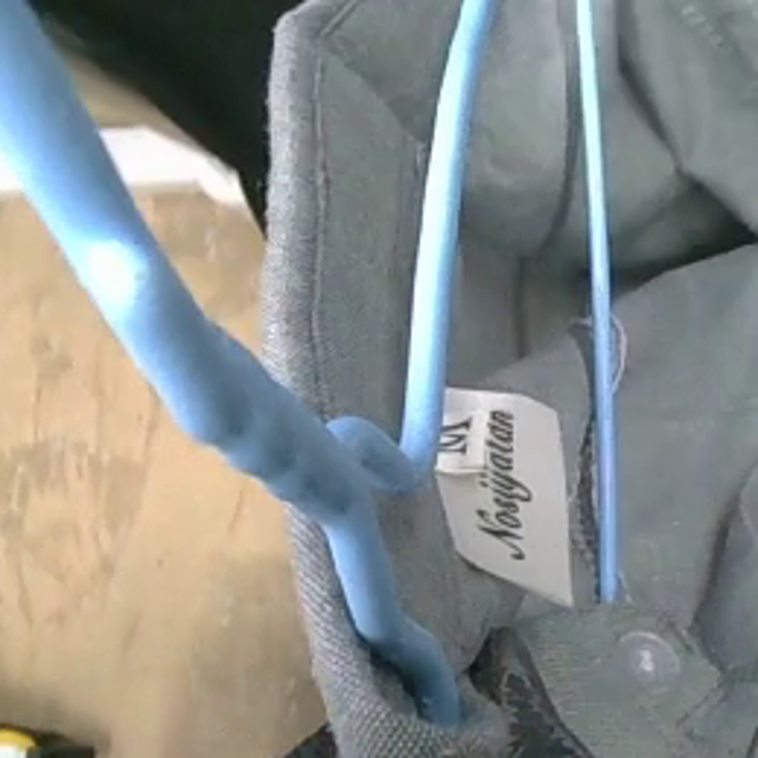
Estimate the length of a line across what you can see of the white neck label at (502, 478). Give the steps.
Actual span ~ 2.5 cm
Opposite edges: (498, 392), (507, 581)
Span in pixels = sqrt((507 - 498)**2 + (581 - 392)**2) = 189 px
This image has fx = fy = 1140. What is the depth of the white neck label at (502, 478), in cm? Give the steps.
Depth = focal length * actual span / span in pixels = 1140 * 2.5 / 189 = 15.1 cm
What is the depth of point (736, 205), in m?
0.30
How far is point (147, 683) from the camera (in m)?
0.57
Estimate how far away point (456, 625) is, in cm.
12.7
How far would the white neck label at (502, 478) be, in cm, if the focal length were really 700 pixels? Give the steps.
Depth = focal length * actual span / span in pixels = 700 * 2.5 / 189 = 9.3 cm
